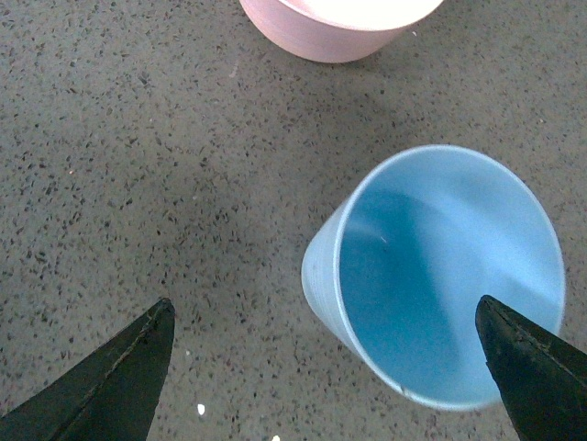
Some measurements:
Q: Tell me the depth offset from the spot at pixel x=43, y=85 to the spot at pixel x=530, y=164.
[A] 1.4 inches
[B] 2.0 inches
[C] 4.0 inches
[D] 2.8 inches
A: [B]
Q: What's the camera's distance to the spot at pixel x=242, y=408?
[A] 6.1 inches
[B] 3.4 inches
A: [A]
Q: Work out how far the spot at pixel x=263, y=115 is from the camera's viewpoint.
[A] 12.7 inches
[B] 7.1 inches
A: [B]
Q: Work out how far the spot at pixel x=566, y=390 is from the camera's viewpoint.
[A] 2.8 inches
[B] 2.0 inches
A: [A]
Q: Depth reading at the spot at pixel x=30, y=99?
[A] 2.0 inches
[B] 6.2 inches
[C] 3.6 inches
A: [B]
Q: Report the depth value at the spot at pixel x=213, y=277.
[A] 6.4 inches
[B] 11.2 inches
A: [A]
